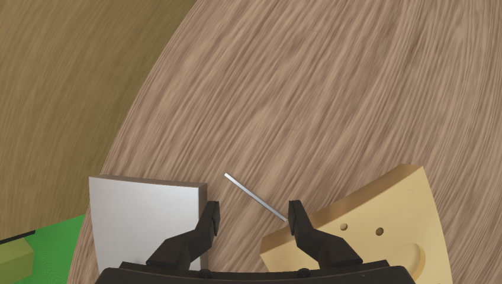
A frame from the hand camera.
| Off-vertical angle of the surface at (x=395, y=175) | 0 deg |
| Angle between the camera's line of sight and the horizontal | 84 deg |
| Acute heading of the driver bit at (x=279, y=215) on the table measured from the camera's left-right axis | 37 deg |
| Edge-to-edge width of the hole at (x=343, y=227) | 5 millimetres |
